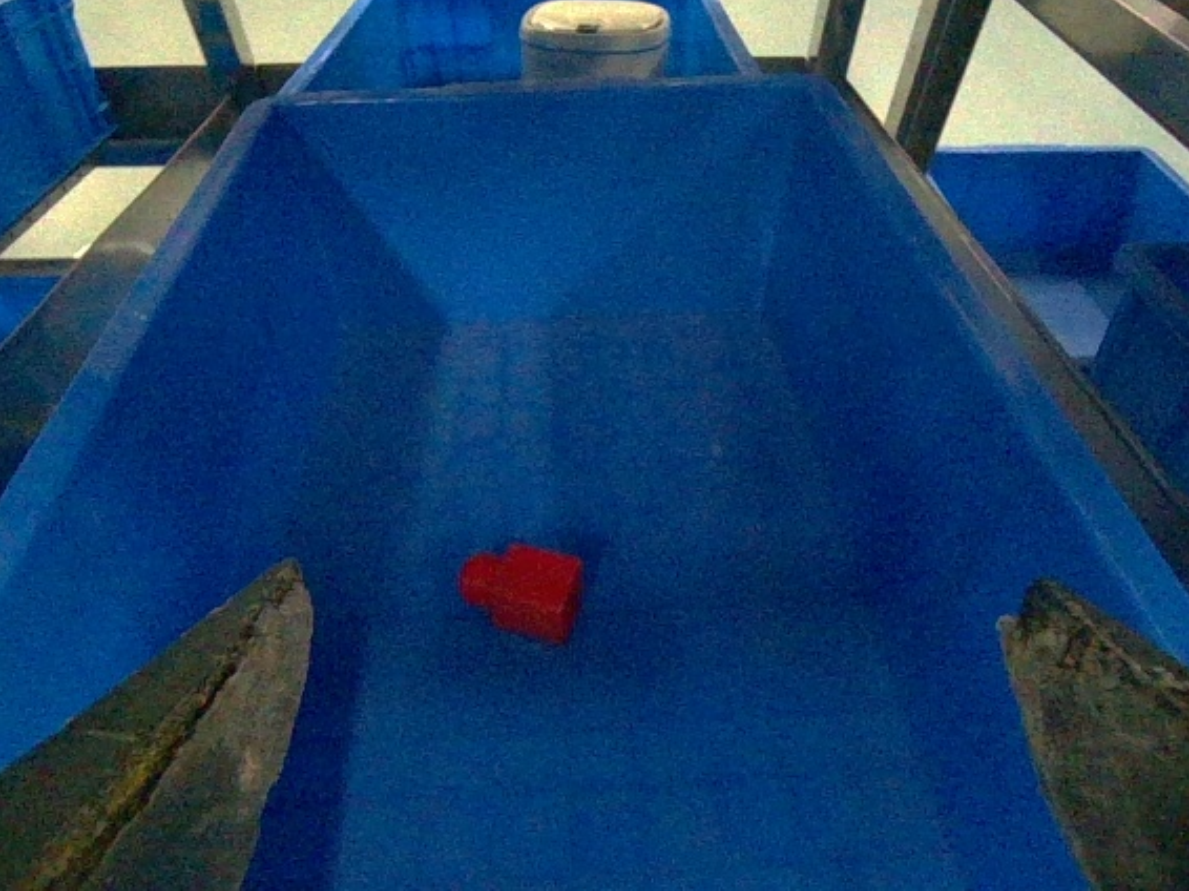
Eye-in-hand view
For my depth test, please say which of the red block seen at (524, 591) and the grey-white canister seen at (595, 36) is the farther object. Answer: the grey-white canister
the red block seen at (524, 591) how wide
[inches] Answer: 2.3 in
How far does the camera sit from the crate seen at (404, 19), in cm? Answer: 89.0 cm
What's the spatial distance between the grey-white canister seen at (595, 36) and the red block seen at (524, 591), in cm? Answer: 52.6 cm
